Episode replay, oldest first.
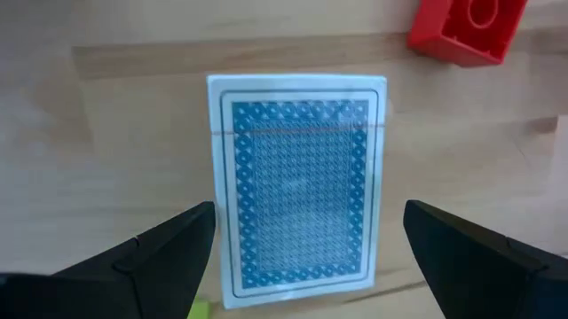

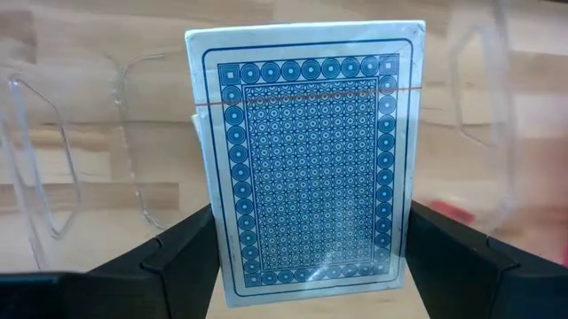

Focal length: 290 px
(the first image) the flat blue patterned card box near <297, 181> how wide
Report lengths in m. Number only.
0.066
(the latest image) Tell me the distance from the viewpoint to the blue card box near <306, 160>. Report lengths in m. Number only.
0.082
